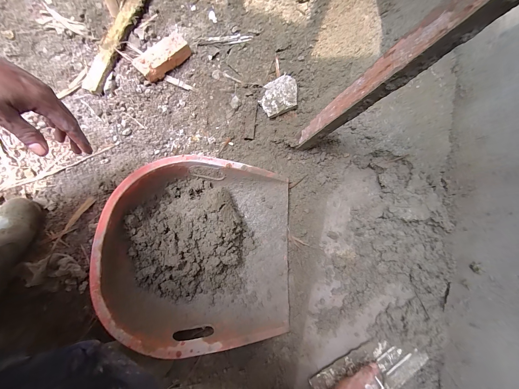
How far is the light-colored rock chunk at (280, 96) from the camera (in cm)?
67.5
